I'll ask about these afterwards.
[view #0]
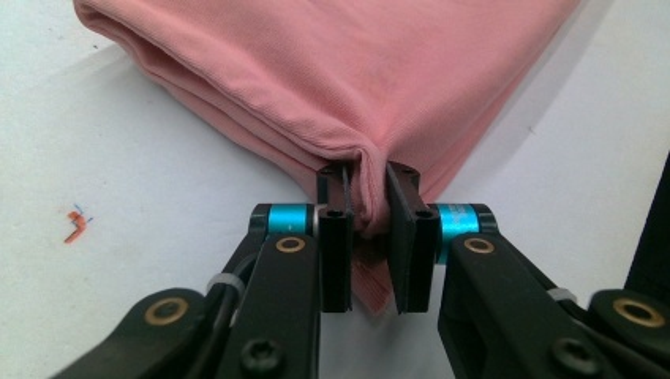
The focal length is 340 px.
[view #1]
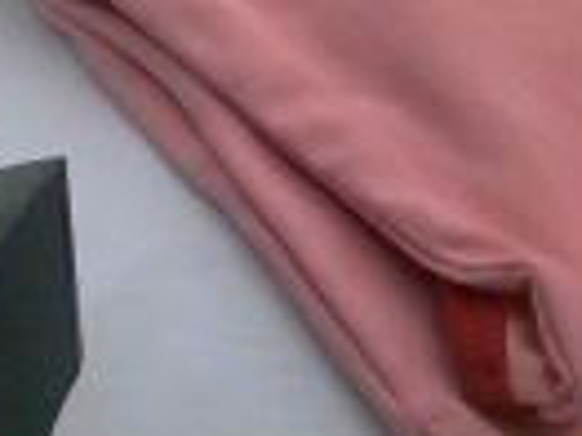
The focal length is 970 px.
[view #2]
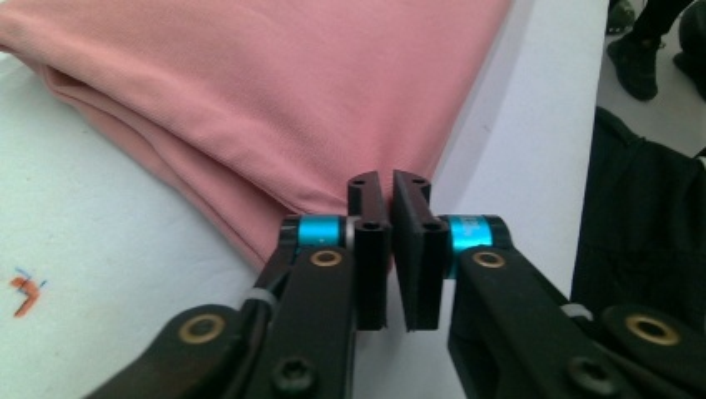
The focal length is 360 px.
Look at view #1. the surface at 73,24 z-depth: 19.0 cm
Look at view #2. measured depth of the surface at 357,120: 13.7 cm
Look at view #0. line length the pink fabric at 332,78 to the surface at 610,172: 10.8 cm
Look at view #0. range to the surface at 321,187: 9.0 cm
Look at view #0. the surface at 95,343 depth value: 9.4 cm
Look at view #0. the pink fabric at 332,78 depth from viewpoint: 11.2 cm
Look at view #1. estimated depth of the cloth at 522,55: 18.3 cm
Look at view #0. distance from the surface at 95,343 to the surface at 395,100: 11.5 cm
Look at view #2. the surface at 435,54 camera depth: 17.0 cm
